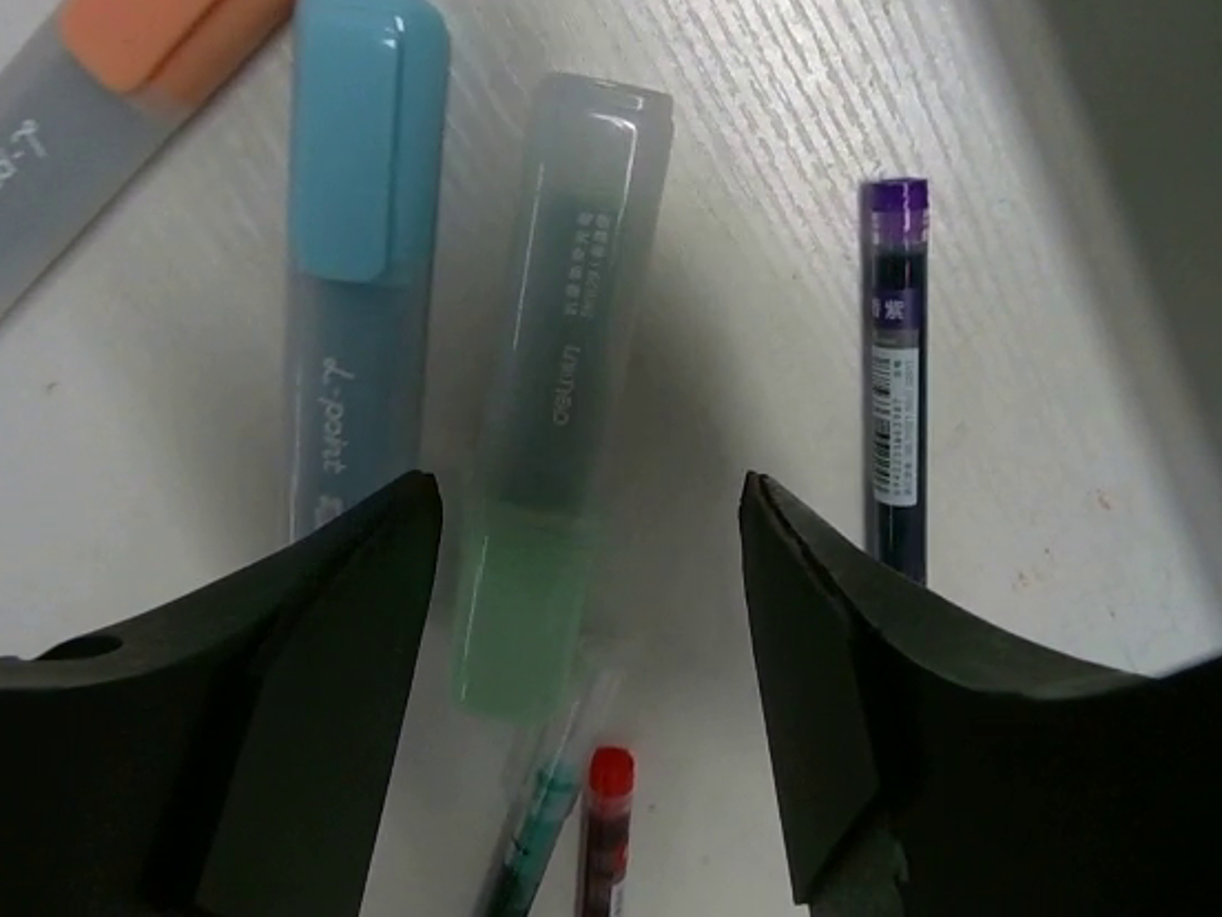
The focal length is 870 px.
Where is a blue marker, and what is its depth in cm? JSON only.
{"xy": [370, 43], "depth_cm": 13.1}
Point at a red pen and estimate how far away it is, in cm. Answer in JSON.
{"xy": [612, 767], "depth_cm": 18.1}
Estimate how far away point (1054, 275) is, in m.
0.155
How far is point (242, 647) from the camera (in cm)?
7.6
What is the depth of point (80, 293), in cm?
15.8
